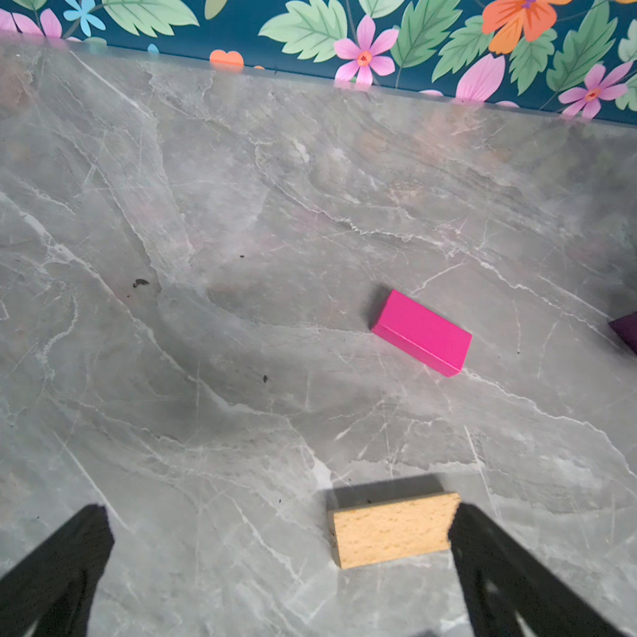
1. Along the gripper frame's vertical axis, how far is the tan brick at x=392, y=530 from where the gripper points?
4 in down
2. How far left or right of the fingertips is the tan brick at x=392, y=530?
2 in right
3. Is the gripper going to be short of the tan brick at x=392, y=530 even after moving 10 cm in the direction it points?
no
